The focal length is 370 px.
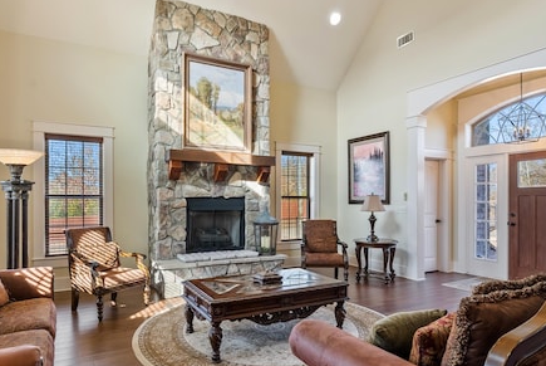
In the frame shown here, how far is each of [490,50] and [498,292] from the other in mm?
4383

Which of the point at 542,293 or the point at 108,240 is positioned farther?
the point at 108,240

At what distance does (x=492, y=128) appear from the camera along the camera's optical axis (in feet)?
20.0

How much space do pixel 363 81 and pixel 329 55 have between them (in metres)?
0.75

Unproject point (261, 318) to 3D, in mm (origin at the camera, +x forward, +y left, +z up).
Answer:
(2904, 96, -1101)

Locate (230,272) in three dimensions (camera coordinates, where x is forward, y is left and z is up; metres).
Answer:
(5.03, 0.61, -1.25)

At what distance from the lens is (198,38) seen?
210 inches

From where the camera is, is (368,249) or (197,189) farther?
(368,249)

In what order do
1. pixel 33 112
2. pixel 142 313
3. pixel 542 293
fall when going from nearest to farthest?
pixel 542 293 → pixel 142 313 → pixel 33 112

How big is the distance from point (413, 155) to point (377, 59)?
1.84 metres

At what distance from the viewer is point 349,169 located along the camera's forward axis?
22.7 feet

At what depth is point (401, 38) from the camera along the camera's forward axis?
5983 mm

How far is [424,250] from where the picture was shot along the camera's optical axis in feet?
20.5

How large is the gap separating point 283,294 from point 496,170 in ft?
15.4

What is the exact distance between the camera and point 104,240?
14.6 ft

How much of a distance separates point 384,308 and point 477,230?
116 inches

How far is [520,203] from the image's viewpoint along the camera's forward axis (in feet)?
18.6

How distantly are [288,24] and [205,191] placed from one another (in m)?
2.99

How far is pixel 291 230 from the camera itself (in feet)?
22.1

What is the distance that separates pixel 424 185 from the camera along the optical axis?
6174 millimetres

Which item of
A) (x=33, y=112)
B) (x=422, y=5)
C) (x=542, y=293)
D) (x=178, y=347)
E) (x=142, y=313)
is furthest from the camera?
(x=422, y=5)

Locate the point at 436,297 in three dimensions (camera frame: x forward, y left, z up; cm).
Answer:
(472, -208, -147)

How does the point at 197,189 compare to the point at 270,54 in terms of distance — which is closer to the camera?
the point at 197,189
